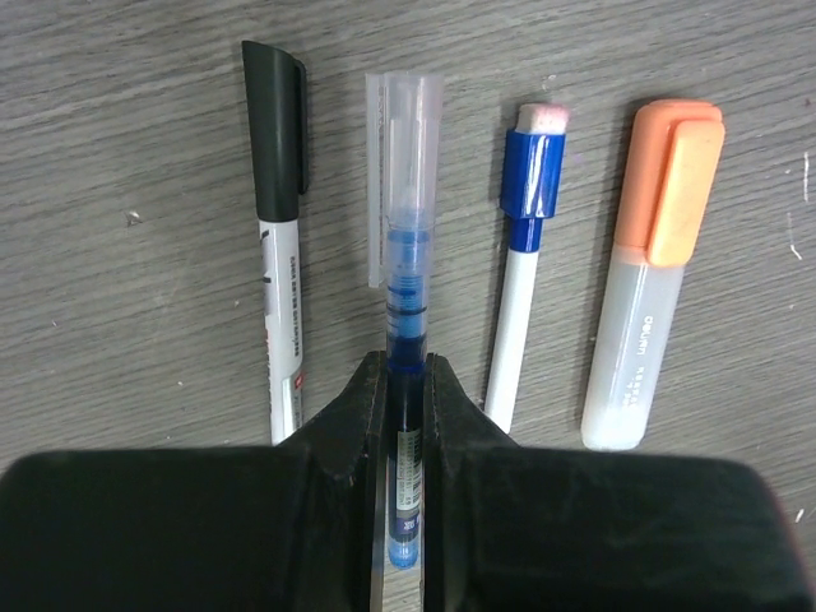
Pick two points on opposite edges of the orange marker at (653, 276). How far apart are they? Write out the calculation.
Physical size ≈ 2.2 cm
Endpoints: (610, 268), (681, 281)
Size in pixels = √((681 - 610)² + (281 - 268)²) = 72 px
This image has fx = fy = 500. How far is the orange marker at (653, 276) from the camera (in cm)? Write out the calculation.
Depth = focal length × physical size / size in pixels = 500 × 2.2 / 72 = 15.3 cm
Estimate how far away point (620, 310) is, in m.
0.157
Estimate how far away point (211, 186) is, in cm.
13.2
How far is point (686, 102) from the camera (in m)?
0.133
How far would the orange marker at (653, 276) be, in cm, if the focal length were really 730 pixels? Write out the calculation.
Depth = focal length × physical size / size in pixels = 730 × 2.2 / 72 = 22.3 cm
